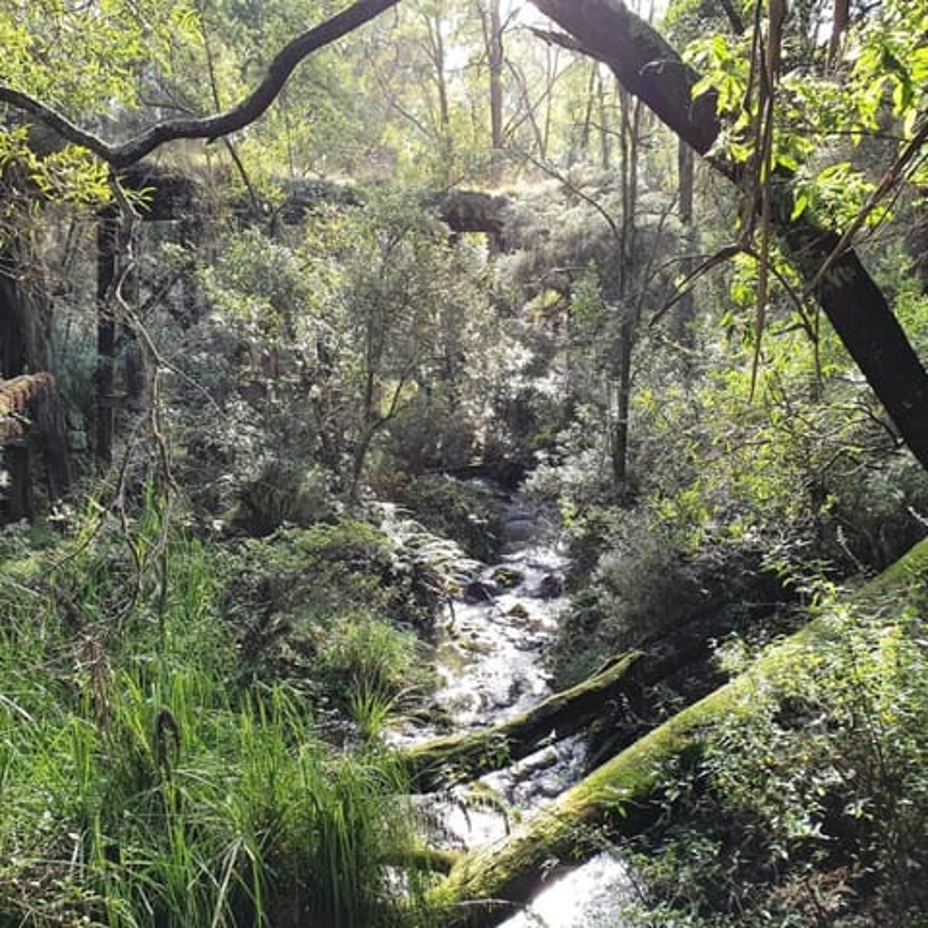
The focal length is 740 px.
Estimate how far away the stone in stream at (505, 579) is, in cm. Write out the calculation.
Endpoints: (491, 578), (524, 578)
Real size ≈ 39.2 cm
Size in the image = 524 - 491 = 33 px
Depth = focal length · real size / size in the image = 740 · 39.2 / 33 = 879.0 cm
